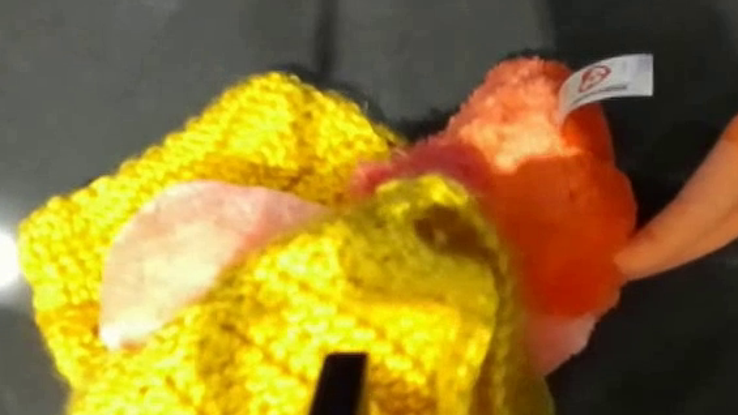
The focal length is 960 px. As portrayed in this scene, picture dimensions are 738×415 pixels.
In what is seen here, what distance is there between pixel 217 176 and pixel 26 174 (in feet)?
0.294

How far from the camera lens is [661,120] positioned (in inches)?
12.86

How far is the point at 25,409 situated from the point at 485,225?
233 mm

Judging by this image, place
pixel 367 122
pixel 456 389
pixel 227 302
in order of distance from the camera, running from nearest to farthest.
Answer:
pixel 456 389, pixel 227 302, pixel 367 122

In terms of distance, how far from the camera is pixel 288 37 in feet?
1.210

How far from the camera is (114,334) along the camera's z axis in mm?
290

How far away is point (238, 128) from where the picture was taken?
13.53 inches

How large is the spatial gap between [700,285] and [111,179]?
8.32 inches

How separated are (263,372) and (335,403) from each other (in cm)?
13.4

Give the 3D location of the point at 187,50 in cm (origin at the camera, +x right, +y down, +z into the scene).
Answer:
(-6.8, -5.9, 38.0)

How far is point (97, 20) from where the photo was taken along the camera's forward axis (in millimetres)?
392

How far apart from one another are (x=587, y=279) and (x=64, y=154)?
22.0 cm

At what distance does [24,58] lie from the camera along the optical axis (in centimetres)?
39.9

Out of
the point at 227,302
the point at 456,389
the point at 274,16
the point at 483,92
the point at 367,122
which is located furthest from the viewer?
the point at 274,16

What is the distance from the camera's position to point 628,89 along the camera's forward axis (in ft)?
0.874

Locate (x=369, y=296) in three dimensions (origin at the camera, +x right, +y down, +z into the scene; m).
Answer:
(0.000, 0.023, 0.250)

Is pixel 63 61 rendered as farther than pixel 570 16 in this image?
Yes

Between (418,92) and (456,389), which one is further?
(418,92)

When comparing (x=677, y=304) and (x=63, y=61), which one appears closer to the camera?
(x=677, y=304)

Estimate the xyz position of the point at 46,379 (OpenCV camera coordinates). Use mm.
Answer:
(-126, 68, 385)

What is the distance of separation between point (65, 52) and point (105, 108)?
28mm

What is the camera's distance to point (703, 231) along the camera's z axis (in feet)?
0.926

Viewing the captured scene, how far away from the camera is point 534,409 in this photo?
0.261m
